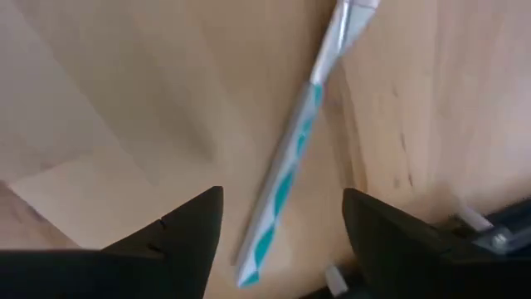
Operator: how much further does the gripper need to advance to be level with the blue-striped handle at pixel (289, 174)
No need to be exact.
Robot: 3 centimeters
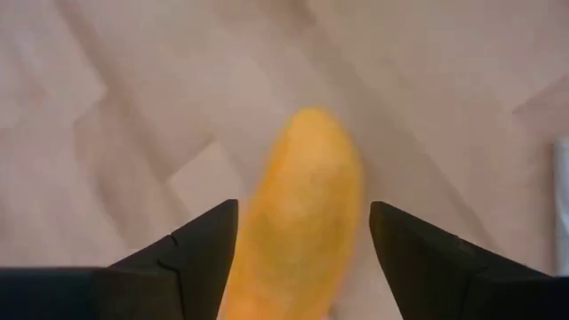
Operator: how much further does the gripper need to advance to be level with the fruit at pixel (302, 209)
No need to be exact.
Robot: 3 centimeters
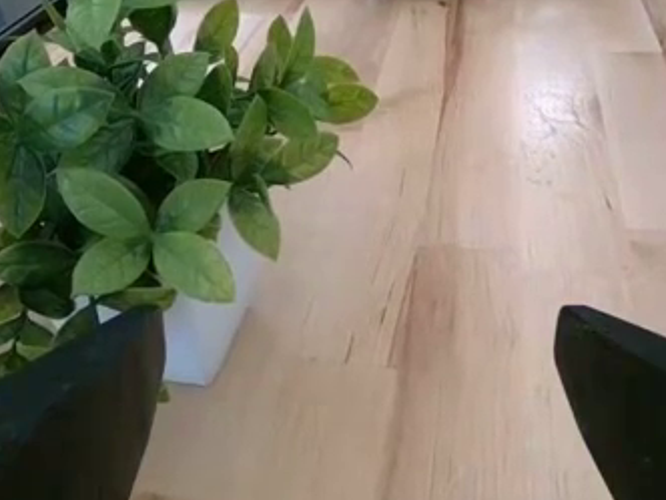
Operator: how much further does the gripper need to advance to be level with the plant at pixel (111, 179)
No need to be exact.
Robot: 7 centimeters
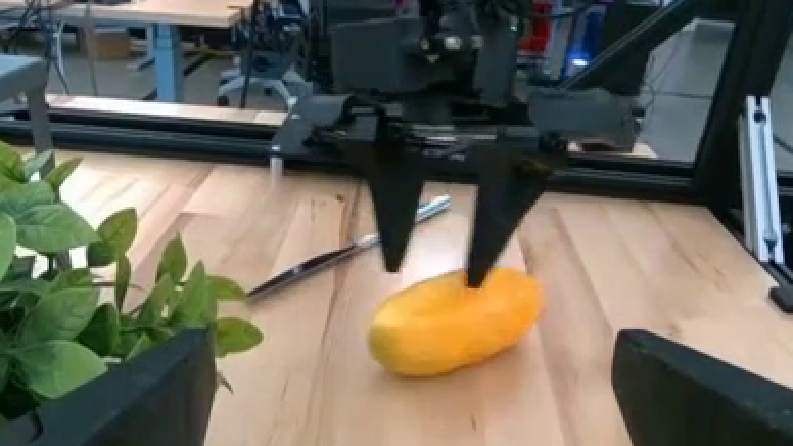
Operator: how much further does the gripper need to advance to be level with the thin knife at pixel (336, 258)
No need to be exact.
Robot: 36 centimeters
